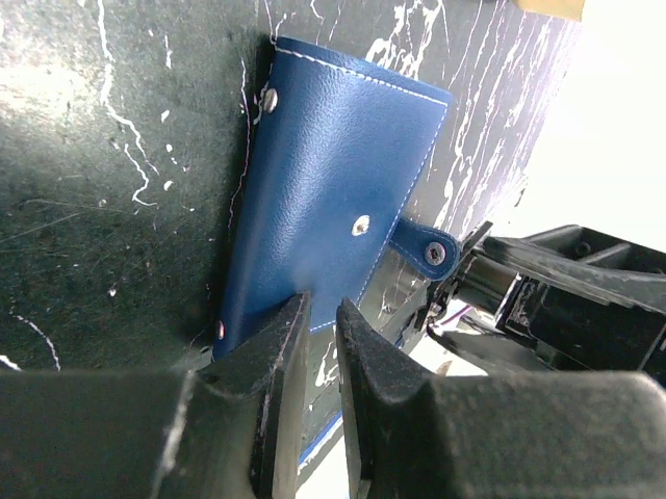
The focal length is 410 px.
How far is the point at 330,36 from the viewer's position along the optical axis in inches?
4.82

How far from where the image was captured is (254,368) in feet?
0.268

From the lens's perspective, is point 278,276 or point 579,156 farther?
point 579,156

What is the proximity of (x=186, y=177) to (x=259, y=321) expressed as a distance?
0.054 metres

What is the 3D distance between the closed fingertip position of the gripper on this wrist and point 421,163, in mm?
68

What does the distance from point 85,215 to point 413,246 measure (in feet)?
0.424

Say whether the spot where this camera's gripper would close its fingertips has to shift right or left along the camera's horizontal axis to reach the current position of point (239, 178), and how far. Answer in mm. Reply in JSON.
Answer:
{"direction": "left", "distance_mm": 23}

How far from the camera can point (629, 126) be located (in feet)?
1.855

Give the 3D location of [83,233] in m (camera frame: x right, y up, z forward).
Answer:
(-0.051, 0.004, 0.086)

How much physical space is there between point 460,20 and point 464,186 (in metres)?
0.177

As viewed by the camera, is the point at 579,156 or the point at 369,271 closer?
the point at 369,271

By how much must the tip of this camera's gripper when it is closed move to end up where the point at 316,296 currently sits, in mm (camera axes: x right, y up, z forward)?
(-1, 2, 3)

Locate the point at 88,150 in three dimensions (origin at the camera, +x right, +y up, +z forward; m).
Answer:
(-0.046, 0.020, 0.079)

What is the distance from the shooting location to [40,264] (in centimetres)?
8.1

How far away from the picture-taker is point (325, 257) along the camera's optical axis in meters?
0.142

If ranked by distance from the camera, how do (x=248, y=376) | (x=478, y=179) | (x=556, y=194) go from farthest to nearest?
(x=556, y=194)
(x=478, y=179)
(x=248, y=376)

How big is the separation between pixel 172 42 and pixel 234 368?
0.223 ft

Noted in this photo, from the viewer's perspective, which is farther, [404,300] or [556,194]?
[556,194]

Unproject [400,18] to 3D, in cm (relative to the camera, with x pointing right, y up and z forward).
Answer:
(2.8, 8.7, 15.0)

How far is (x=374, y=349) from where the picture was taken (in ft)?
0.305

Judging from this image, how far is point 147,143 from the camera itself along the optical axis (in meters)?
0.089

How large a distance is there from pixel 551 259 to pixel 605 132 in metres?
0.570

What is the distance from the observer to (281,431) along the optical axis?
7.8 centimetres

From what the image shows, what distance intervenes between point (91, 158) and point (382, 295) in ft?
0.773

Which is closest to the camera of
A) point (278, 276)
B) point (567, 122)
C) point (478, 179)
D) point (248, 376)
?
point (248, 376)

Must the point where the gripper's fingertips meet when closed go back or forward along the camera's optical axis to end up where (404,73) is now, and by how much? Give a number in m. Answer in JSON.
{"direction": "forward", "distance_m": 0.023}

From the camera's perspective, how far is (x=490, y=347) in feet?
0.585
